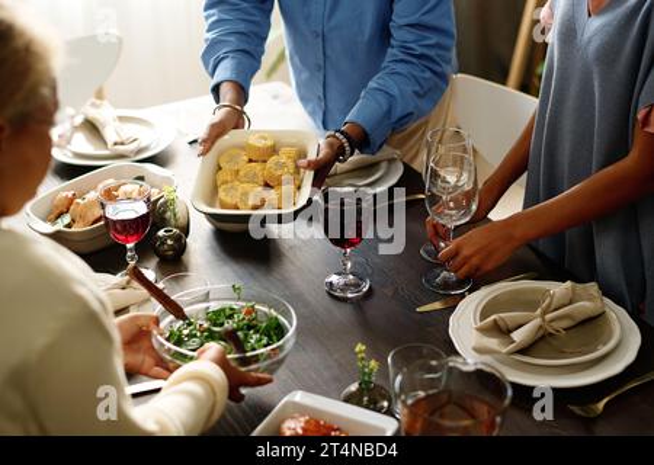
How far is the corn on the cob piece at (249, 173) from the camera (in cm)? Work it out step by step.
Edge pixels: (237, 175), (264, 175)
True size ≈ 6.0 cm
Size in pixels = 264 − 237 = 27 px
Focal length ≈ 820 px
Distance from the camera = focal length × true size / size in pixels = 820 × 6.0 / 27 = 182.2 cm
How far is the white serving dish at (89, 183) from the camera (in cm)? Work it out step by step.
Edge pixels: (41, 234), (171, 173)
True size ≈ 31.2 cm
Size in pixels = √((171 − 41)² + (234 − 173)²) = 144 px
Distance from the camera = focal length × true size / size in pixels = 820 × 31.2 / 144 = 177.7 cm
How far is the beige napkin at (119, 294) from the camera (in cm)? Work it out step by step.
Edge pixels: (97, 272), (118, 311)
True size ≈ 8.0 cm
Size in pixels = √((118 − 97)² + (311 − 272)²) = 44 px
Distance from the camera = focal length × true size / size in pixels = 820 × 8.0 / 44 = 149.1 cm
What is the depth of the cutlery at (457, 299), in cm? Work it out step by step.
Edge pixels: (418, 312), (536, 274)
True size ≈ 22.5 cm
Size in pixels = √((536 − 418)² + (312 − 274)²) = 124 px
Distance from the camera = focal length × true size / size in pixels = 820 × 22.5 / 124 = 148.8 cm
